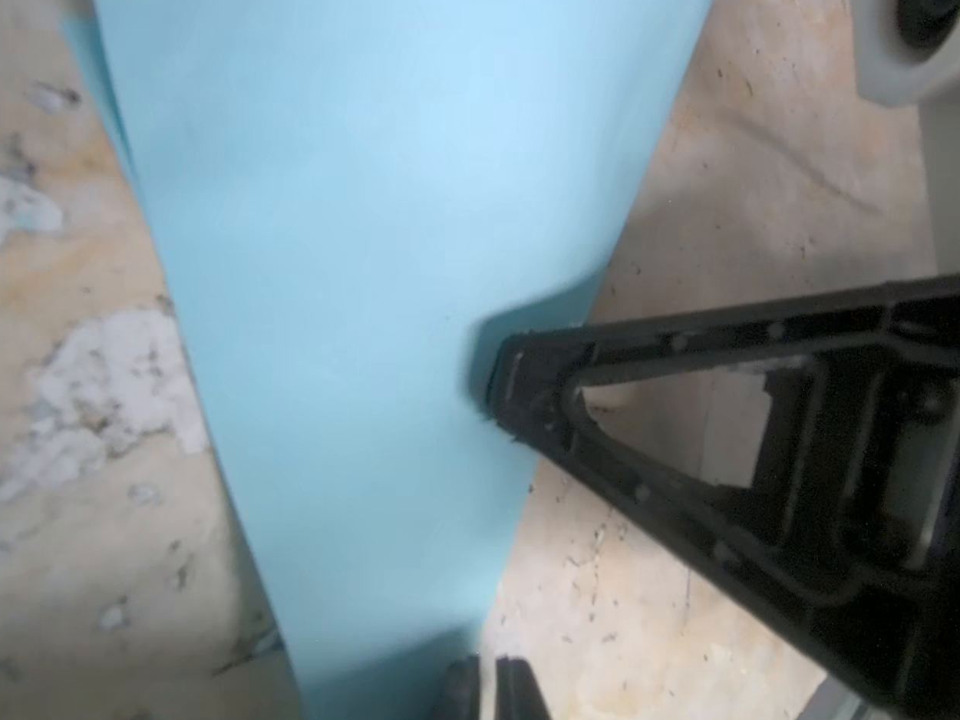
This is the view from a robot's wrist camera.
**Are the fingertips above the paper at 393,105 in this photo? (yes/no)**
No

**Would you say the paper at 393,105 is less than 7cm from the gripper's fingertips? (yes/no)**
No

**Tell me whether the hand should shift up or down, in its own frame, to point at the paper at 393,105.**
Up

